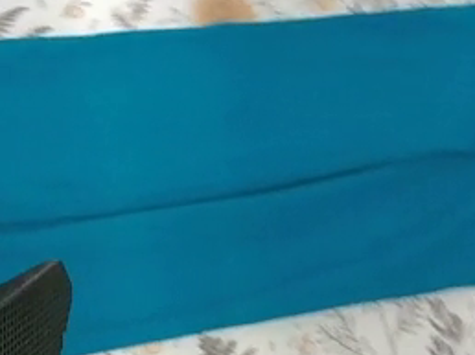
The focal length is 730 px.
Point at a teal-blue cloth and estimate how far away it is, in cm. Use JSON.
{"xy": [249, 171], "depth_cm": 44.2}
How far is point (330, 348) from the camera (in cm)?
42.8
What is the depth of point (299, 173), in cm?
44.8
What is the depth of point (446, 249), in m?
0.453
